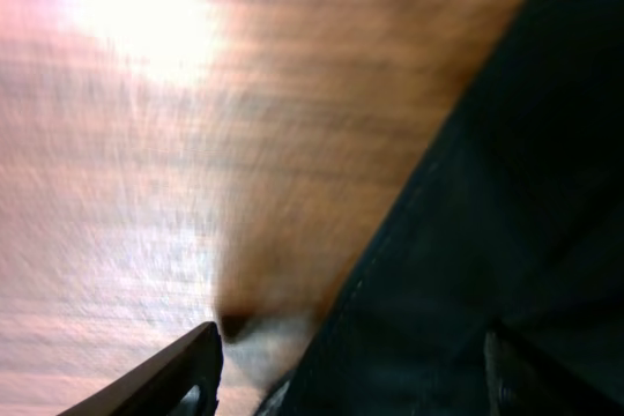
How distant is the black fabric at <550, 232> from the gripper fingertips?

approx 5.5 cm

